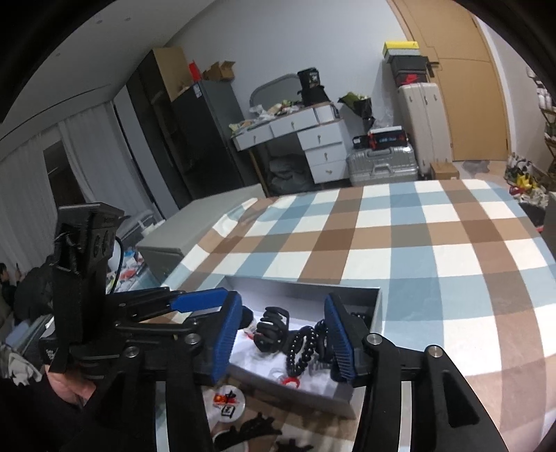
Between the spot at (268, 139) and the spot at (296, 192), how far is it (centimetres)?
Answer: about 55.0cm
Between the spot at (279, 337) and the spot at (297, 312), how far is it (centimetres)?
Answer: about 4.8cm
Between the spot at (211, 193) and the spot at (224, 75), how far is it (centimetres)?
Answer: about 134.1cm
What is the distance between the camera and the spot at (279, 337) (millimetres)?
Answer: about 184mm
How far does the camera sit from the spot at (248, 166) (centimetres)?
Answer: about 204.4cm
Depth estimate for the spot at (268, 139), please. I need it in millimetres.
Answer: about 1662mm
